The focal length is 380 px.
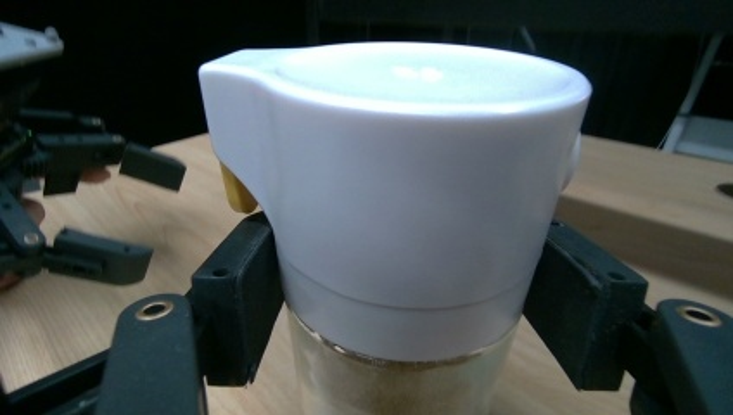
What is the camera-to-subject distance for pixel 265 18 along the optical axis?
40.97 inches

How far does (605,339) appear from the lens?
0.07 metres

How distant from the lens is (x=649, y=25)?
247 mm

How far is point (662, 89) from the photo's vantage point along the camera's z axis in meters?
1.29

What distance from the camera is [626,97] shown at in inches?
55.42
